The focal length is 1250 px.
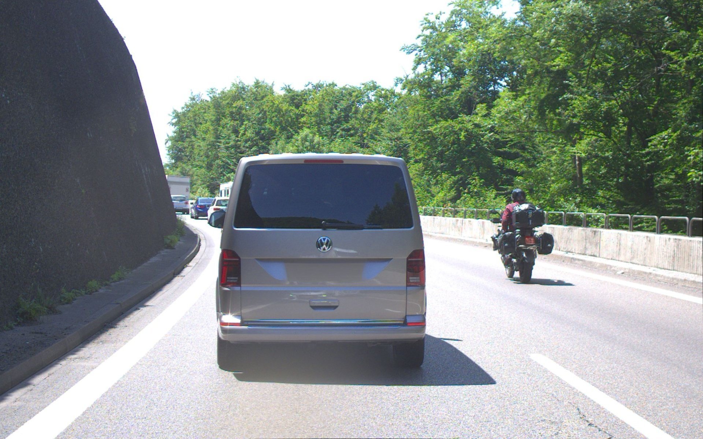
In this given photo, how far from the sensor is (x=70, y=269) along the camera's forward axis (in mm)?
16572

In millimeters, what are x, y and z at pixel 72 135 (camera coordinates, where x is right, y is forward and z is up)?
(-4366, 19782, 1239)

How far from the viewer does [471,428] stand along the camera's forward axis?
8.56 metres

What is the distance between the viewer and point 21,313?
13.5m

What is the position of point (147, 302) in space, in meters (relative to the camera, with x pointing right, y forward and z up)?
(-2.94, 18.31, -1.27)

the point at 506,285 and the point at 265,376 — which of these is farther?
the point at 506,285

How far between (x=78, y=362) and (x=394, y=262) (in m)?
3.43

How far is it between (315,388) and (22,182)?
635 centimetres

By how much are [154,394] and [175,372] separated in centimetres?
117

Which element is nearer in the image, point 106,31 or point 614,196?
point 106,31

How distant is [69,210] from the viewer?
17643 millimetres

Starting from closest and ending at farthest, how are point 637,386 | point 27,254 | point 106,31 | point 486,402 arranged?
point 486,402 → point 637,386 → point 27,254 → point 106,31

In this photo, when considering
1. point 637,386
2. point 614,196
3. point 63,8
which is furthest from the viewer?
point 614,196

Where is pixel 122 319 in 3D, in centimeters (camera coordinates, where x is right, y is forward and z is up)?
(-283, 1568, -130)

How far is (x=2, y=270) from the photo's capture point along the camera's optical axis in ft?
43.1

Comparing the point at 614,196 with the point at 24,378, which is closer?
the point at 24,378

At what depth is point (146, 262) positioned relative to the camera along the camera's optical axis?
24730 mm

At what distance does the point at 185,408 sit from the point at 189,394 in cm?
74

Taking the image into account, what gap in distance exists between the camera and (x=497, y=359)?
12432 millimetres

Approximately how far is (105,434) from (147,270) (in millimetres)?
16177

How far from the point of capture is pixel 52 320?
46.1ft

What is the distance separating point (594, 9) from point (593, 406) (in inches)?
1348

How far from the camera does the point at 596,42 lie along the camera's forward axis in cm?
4714
